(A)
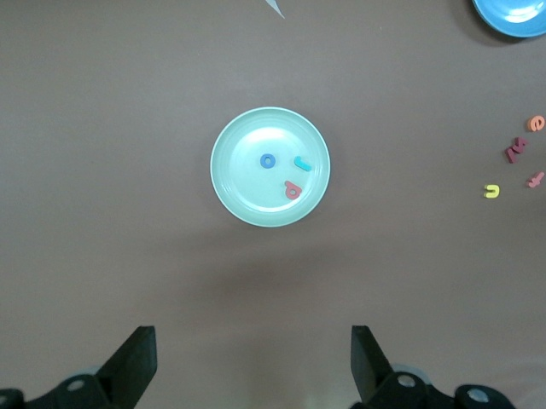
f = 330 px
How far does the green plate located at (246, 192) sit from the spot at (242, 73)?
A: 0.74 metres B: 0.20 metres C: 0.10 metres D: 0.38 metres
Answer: B
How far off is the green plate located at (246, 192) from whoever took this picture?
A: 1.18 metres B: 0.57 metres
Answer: B
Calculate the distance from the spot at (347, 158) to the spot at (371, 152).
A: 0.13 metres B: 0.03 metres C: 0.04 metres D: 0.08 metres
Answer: C
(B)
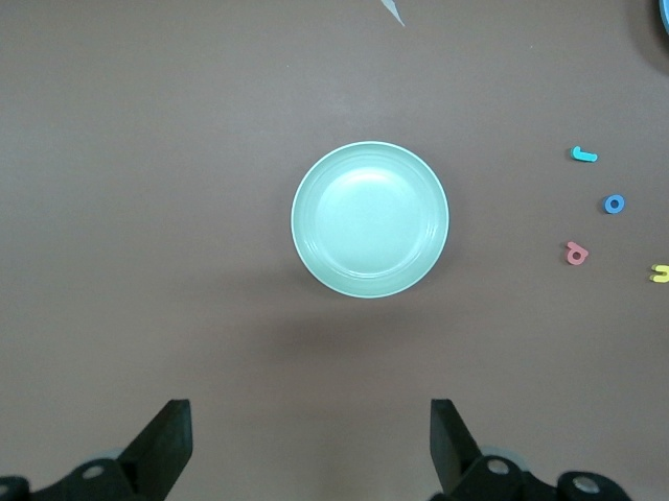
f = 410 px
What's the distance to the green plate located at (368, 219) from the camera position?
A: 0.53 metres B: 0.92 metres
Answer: A
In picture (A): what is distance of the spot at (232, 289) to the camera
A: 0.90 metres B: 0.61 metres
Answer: B
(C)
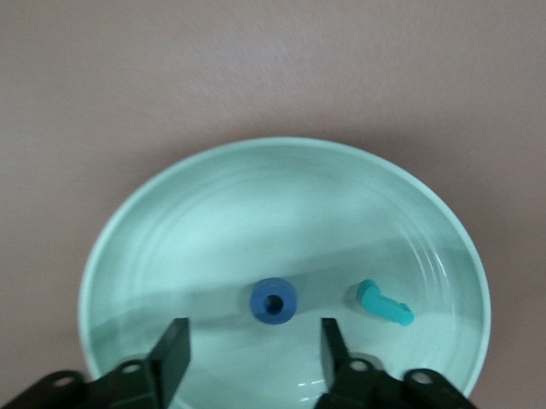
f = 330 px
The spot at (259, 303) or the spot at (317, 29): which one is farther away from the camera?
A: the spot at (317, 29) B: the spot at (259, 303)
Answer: B
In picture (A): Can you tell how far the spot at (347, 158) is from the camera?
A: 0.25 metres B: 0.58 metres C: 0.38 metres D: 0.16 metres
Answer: B
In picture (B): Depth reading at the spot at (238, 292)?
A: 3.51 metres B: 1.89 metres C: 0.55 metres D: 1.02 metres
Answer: C
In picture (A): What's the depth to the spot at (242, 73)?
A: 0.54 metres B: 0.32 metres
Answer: A
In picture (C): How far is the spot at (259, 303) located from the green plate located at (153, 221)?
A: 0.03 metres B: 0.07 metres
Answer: B
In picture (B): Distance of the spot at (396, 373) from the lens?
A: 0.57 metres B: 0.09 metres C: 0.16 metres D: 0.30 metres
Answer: A
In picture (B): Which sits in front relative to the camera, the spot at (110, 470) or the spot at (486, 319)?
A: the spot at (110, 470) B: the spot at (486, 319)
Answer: A
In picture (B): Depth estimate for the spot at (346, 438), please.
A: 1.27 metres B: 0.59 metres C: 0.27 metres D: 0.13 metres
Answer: B
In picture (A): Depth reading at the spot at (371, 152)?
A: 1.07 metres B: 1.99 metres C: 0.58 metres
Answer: C
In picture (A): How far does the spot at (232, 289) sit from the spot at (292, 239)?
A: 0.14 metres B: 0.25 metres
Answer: A
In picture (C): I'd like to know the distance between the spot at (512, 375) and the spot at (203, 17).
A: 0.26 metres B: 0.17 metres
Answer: A
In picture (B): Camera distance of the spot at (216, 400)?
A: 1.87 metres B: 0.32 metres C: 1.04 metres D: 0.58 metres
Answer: D
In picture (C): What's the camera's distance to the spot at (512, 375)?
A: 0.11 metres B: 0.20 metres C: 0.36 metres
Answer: B
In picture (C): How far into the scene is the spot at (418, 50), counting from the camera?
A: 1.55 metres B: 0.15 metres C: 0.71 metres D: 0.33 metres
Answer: B
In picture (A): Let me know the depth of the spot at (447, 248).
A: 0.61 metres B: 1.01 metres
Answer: A
